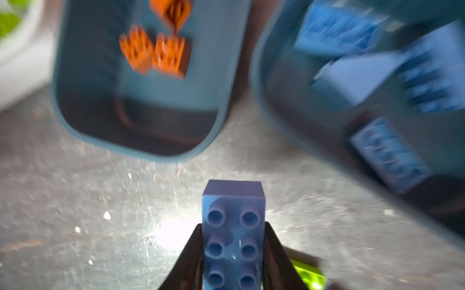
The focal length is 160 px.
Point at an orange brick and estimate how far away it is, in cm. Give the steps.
Location: (136, 44)
Edge pixels: (126, 57), (151, 42)
Apparent size = √((151 - 126)² + (57 - 42)²) = 29 px
Actual size ≈ 3.4 cm
Depth = focal length · actual size / apparent size = 160 · 3.4 / 29 = 18.8 cm
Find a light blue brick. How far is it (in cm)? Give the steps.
Location: (338, 31)
Edge pixels: (302, 22), (376, 44)
Apparent size = √((376 - 302)² + (44 - 22)²) = 77 px
Actual size ≈ 6.7 cm
Depth = focal length · actual size / apparent size = 160 · 6.7 / 77 = 13.9 cm
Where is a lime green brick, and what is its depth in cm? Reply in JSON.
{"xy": [312, 276], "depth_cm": 16.4}
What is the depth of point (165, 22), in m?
0.20
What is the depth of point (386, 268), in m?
0.17
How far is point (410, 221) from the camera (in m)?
0.16
